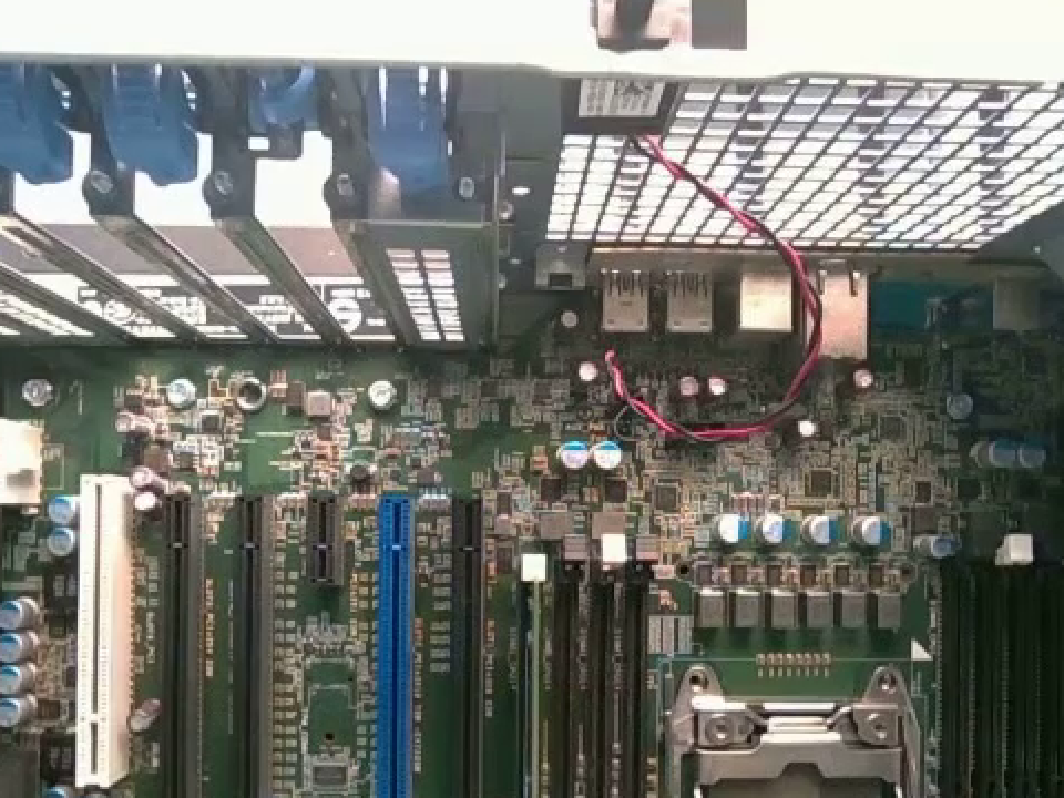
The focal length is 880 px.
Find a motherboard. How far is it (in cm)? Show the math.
Pixel: (391, 612)
Edge pixels: (29, 678), (968, 640)
Span in pixels = sqrt((968 - 29)**2 + (678 - 640)**2) = 940 px
Real span ~ 27.6 cm
Distance = focal length * real span / span in pixels = 880 * 27.6 / 940 = 25.8 cm
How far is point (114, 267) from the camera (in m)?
0.18
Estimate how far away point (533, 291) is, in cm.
24.7
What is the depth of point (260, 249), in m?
0.17
